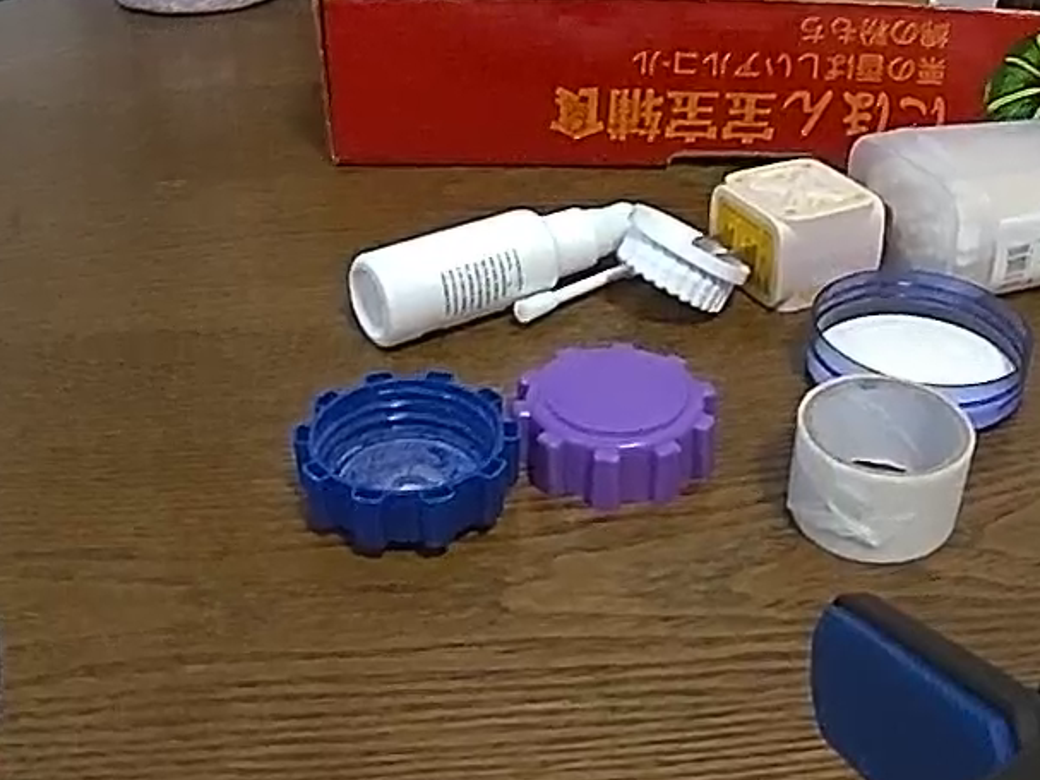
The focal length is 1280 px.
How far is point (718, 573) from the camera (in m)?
0.290
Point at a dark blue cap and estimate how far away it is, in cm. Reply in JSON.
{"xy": [408, 460], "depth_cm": 31.0}
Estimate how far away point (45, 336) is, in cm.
40.3
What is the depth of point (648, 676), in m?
0.263
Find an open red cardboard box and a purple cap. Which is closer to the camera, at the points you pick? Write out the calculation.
Open red cardboard box: at (734, 83), depth ≈ 47.2 cm
Purple cap: at (617, 426), depth ≈ 31.5 cm
Compare the depths: 31.5 < 47.2
Closer: purple cap
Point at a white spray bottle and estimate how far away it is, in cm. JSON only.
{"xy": [468, 271], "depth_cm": 37.9}
